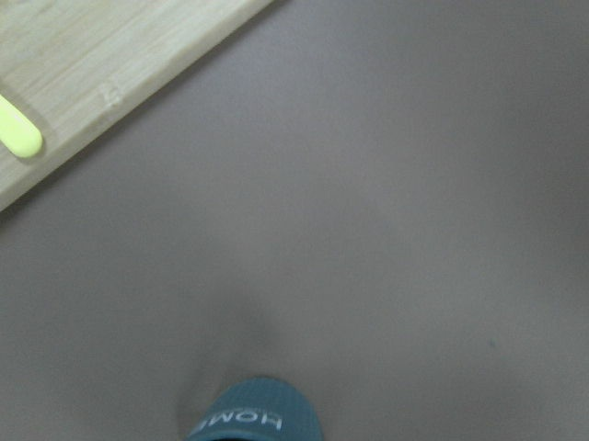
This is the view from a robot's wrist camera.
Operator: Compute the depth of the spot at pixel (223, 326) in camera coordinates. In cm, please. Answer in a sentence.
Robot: I'd estimate 28.6 cm.
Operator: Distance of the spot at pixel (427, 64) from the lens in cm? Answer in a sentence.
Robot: It's 29.5 cm away.
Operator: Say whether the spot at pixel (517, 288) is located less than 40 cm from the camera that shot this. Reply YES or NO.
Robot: YES
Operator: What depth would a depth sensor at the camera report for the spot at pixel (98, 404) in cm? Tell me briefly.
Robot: Looks like 28.6 cm.
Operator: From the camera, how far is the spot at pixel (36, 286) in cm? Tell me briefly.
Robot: 29.5 cm or so.
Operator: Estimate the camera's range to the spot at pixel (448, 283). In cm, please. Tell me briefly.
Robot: Roughly 28.2 cm.
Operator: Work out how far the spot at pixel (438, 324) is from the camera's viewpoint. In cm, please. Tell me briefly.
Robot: 28.0 cm from the camera.
